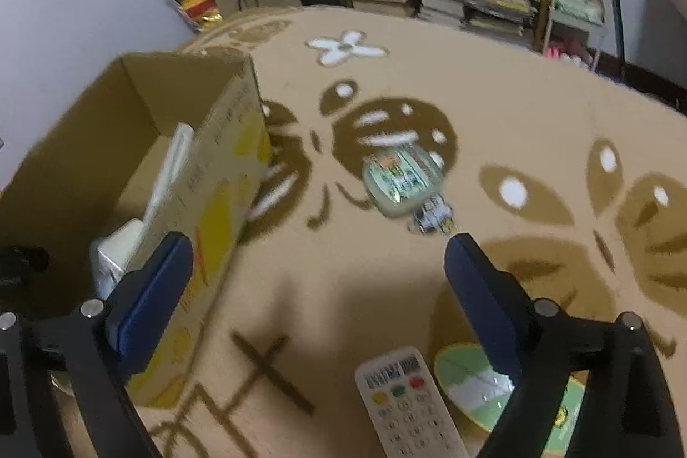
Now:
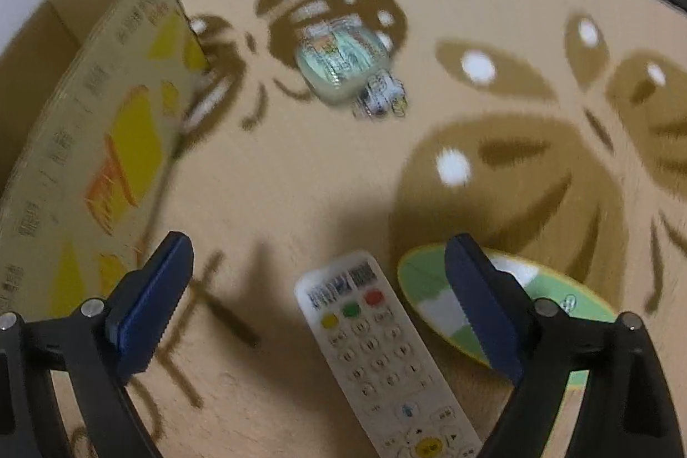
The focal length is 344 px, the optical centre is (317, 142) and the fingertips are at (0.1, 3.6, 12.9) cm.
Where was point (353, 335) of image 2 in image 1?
[397, 409]
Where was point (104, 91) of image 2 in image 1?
[198, 187]
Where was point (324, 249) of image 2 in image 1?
[378, 341]
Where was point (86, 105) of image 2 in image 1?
[184, 201]
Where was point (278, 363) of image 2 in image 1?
[331, 429]
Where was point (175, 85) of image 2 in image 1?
[249, 177]
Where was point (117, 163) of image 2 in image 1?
[200, 250]
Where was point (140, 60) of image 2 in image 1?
[227, 157]
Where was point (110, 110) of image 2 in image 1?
[200, 204]
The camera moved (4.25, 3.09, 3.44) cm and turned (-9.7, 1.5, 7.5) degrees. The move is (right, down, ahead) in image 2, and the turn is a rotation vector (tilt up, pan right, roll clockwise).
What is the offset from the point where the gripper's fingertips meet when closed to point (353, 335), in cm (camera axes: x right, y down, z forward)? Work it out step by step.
Same point in image 1: (397, 409)
Lens distortion: too large to triangulate
Depth by eye: about 14.2 cm
Right of the camera: about 1.7 cm
Down from the camera: about 9.0 cm
From the fingertips = (right, down, depth) - fingertips = (1.7, 9.0, 14.2) - (0.1, 3.6, 12.9) = (1.6, 5.4, 1.3) cm
Is that point where the fingertips would close? no
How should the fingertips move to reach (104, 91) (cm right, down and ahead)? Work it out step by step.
Same point in image 1: (198, 187)
Lens distortion: too large to triangulate
Depth by eye: about 15.7 cm
Right of the camera: about -11.4 cm
Down from the camera: about -2.7 cm
From the fingertips = (right, down, depth) - fingertips = (-11.4, -2.7, 15.7) - (0.1, 3.6, 12.9) = (-11.5, -6.3, 2.8) cm
Is that point where the fingertips would close? no
